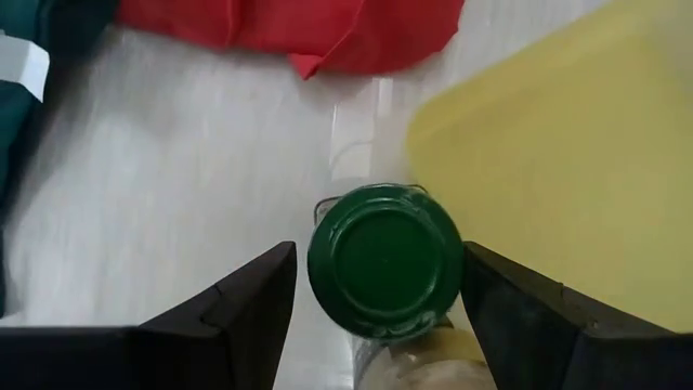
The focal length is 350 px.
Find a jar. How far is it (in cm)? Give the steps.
Pixel: (386, 250)
Endpoints: (325, 310), (461, 280)
Size in the image = sqrt((461 - 325)^2 + (310 - 280)^2) = 139 px
True size: about 3.8 cm
Depth = focal length * true size / size in the image = 350 * 3.8 / 139 = 9.6 cm
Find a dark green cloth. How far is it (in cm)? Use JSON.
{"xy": [61, 23], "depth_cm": 17.6}
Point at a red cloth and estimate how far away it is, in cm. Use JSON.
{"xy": [344, 36], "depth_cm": 16.0}
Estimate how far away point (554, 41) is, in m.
0.21
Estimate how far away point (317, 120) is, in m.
0.21
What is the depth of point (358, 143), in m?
0.21
